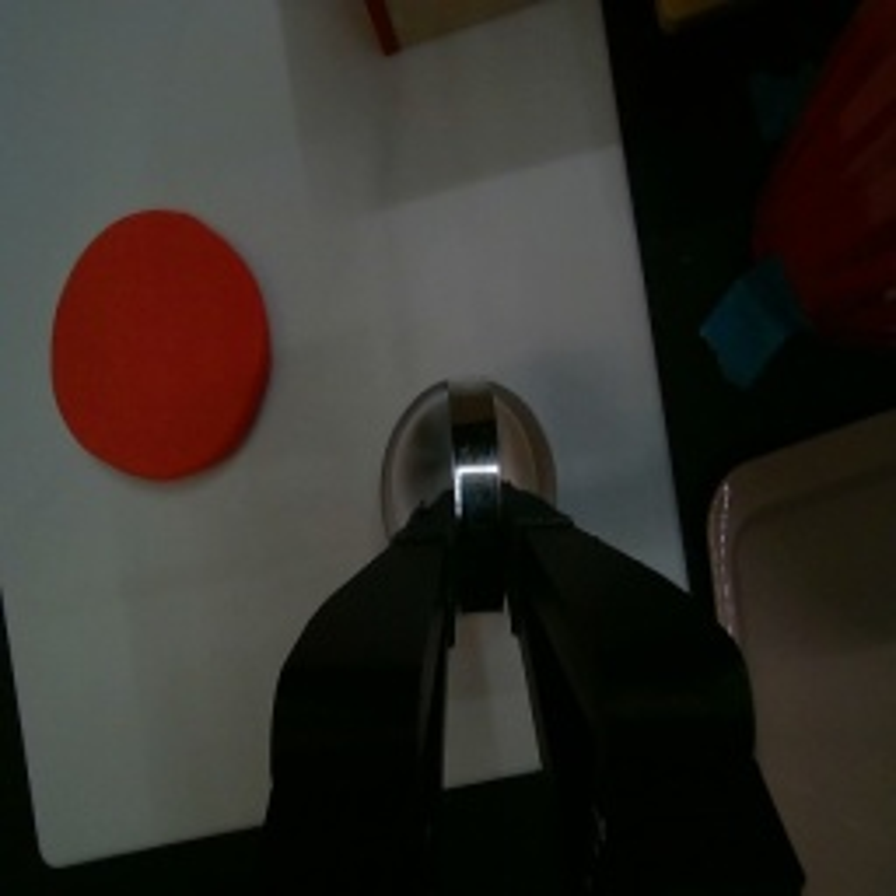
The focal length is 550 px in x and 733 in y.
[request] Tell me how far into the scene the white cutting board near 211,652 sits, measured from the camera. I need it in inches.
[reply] The depth is 8.4 in.
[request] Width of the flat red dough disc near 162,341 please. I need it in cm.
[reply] I'd say 8.7 cm.
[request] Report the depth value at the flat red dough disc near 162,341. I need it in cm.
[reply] Close to 20.8 cm.
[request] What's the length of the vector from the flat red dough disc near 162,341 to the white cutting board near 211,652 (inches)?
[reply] It's about 3.6 in.
